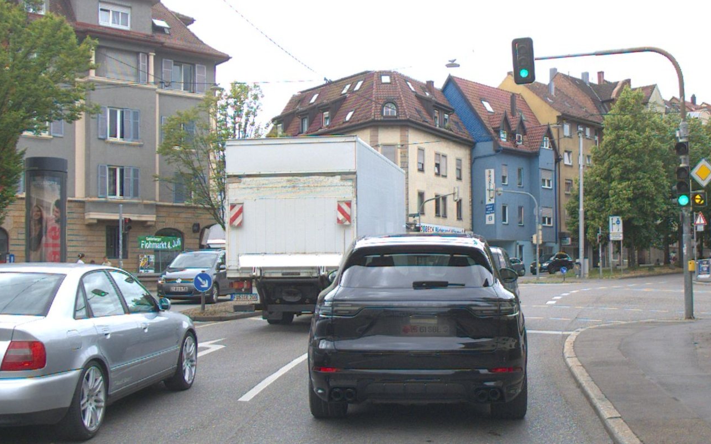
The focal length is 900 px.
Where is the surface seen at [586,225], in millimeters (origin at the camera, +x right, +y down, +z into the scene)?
(16973, 251, 65403)

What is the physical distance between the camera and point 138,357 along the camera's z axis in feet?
26.6

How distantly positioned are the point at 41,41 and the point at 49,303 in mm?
24094

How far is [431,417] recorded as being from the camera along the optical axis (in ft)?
25.1

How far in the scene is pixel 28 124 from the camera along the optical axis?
89.1ft

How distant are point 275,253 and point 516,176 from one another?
64040 mm

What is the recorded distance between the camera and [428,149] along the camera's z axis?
2804 inches

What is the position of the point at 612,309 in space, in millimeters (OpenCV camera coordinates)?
(6774, 2185, 23305)

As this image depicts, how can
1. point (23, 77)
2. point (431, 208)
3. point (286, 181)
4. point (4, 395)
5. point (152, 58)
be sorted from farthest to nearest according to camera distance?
point (431, 208) > point (152, 58) > point (23, 77) > point (286, 181) > point (4, 395)

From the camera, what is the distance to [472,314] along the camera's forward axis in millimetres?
7262

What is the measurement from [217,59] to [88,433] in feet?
170

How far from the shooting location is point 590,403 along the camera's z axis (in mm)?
8732

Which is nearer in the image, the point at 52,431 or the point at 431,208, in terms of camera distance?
the point at 52,431

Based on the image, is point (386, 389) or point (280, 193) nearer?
point (386, 389)

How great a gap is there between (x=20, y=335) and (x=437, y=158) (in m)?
66.7

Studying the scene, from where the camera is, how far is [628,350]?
12.5m

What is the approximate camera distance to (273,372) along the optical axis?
37.0 ft

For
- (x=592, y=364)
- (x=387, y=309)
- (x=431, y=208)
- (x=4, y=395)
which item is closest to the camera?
(x=4, y=395)

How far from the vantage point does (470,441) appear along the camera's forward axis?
7.25 meters

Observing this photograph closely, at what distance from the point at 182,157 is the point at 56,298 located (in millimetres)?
49928

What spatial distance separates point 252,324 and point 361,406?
39.1 ft

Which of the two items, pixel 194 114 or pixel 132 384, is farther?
pixel 194 114

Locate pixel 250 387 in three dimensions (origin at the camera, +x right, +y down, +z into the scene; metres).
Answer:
(-1.17, 1.76, 10.04)
